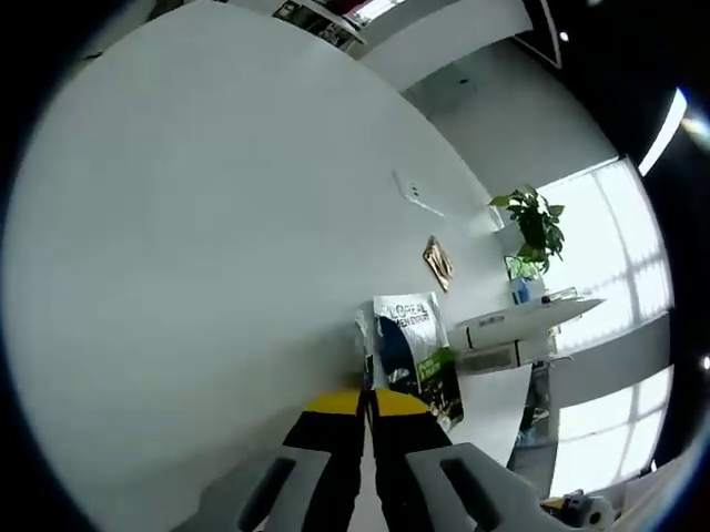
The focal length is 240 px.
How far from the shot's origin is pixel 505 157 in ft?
6.325

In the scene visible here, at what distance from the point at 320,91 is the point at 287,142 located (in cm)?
15.9

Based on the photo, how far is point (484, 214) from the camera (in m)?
0.855

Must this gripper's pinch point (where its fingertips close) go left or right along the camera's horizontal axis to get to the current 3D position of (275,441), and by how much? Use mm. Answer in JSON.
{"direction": "left", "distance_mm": 42}

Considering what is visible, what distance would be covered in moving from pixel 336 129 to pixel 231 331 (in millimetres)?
241

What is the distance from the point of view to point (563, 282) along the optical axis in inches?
67.66

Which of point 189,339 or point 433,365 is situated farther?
point 433,365

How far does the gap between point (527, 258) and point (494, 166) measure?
174.5cm

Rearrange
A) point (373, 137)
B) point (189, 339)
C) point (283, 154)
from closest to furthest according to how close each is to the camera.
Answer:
point (189, 339) < point (283, 154) < point (373, 137)

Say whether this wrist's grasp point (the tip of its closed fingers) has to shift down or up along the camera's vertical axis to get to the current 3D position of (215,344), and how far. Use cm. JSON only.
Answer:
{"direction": "up", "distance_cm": 2.1}

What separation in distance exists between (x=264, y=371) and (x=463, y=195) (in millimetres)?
694

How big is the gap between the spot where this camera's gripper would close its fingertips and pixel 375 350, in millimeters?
37

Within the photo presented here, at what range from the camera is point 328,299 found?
0.147 meters

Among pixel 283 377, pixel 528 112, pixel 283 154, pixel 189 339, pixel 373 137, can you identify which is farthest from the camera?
pixel 528 112

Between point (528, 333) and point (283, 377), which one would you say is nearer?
point (283, 377)

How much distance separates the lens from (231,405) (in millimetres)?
82

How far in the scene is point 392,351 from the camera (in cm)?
16.9

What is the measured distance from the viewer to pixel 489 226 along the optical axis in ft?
2.812

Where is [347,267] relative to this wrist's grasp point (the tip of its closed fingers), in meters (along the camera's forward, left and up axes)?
(0.045, 0.010, 0.060)

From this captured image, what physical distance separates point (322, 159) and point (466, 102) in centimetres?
301.4

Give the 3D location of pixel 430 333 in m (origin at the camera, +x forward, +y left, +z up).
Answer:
(0.219, -0.064, -0.052)

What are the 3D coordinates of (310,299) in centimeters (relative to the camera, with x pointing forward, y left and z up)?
(13.6, 3.3, -1.2)

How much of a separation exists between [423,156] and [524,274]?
0.700 m

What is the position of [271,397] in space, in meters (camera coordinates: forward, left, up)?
(0.098, 0.046, -0.057)

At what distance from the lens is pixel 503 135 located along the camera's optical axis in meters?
1.876

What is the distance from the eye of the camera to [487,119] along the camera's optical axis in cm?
193.0

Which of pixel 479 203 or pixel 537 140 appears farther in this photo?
pixel 537 140
